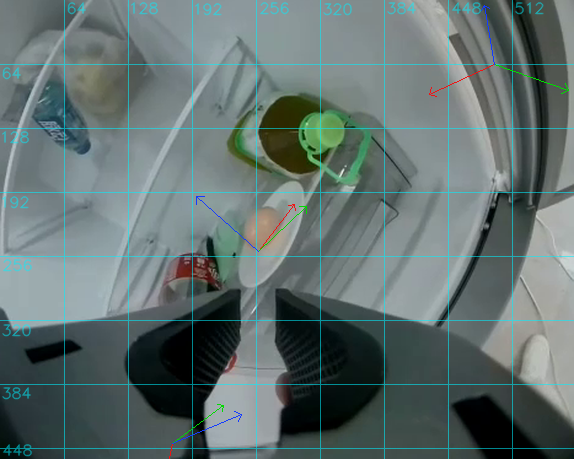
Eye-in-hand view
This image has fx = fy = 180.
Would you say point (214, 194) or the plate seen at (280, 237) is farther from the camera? point (214, 194)
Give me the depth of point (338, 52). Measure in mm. roughly 123 millimeters
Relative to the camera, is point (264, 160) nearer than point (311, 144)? no
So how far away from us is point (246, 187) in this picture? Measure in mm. roughly 441 millimeters
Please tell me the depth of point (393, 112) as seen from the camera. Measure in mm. roughly 169 millimeters
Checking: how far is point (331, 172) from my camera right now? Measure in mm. roughly 178 millimeters
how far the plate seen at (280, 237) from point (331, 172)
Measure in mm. roughly 95 millimeters
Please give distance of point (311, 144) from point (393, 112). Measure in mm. roughly 108 millimeters
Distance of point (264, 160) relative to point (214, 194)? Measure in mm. roughly 293 millimeters
